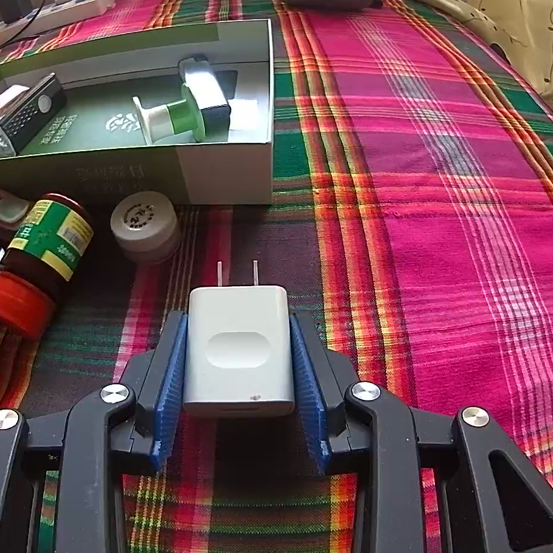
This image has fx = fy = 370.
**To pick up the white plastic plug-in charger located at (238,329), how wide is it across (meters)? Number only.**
0.031

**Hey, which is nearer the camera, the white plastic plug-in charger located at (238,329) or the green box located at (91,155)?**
white plastic plug-in charger

